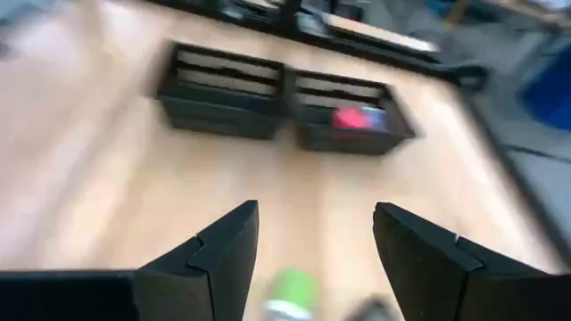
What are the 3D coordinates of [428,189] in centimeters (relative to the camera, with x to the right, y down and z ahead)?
(18.1, 3.5, 36.6)

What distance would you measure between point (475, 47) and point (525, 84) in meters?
0.685

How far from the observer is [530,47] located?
7.815ft

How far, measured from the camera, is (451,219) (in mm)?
342

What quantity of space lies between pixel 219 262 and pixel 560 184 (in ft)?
8.870

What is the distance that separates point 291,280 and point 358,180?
0.165 metres

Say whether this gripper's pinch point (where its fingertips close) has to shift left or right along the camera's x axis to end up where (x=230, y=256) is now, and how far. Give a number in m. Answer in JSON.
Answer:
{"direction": "left", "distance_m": 0.024}

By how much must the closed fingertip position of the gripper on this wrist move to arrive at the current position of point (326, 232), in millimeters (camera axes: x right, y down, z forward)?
(29, 51, 177)

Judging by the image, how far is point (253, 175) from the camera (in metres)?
0.309

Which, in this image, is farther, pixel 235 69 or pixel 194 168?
pixel 235 69

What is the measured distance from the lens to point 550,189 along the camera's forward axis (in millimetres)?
1901

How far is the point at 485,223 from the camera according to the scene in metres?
0.352

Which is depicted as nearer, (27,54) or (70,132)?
(70,132)

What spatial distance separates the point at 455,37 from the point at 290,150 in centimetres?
353.1

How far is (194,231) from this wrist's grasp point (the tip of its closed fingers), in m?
0.175

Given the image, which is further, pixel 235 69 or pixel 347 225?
pixel 235 69

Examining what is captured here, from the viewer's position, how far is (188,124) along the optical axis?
312mm

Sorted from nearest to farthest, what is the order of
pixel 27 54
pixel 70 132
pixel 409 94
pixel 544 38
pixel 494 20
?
pixel 70 132, pixel 27 54, pixel 409 94, pixel 544 38, pixel 494 20

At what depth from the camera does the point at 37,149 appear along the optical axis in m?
0.263

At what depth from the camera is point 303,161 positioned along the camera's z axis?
0.341 meters

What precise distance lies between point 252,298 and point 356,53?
0.484 m

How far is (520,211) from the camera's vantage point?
38.3cm

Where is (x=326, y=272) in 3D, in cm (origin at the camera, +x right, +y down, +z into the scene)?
(3.6, 9.9, 25.8)

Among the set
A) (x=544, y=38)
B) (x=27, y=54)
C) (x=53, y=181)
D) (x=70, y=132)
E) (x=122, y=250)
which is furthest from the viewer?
(x=544, y=38)

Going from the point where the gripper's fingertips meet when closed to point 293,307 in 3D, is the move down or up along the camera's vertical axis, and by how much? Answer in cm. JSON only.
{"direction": "down", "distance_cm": 8.5}

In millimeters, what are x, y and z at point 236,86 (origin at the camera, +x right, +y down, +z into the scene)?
(-67, -101, 382)

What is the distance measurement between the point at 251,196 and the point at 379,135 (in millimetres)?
163
